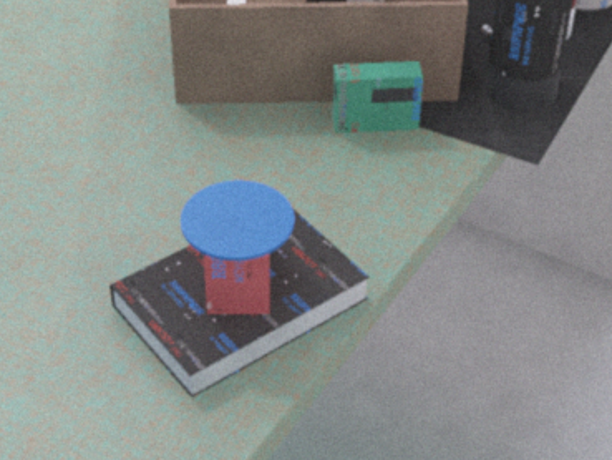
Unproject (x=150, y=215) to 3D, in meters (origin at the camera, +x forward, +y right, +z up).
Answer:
(1.173, -0.149, 0.014)

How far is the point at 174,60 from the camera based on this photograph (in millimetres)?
1263

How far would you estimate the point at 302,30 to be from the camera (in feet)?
4.076

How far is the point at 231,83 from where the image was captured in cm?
128.5

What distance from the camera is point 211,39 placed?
1246mm

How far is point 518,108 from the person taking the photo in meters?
1.294

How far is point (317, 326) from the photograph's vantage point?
3.512 ft

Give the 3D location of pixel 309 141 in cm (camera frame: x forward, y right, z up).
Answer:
(125.6, 0.3, 9.0)

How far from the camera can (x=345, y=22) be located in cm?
123.7

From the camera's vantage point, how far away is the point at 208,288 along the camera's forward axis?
1021 millimetres
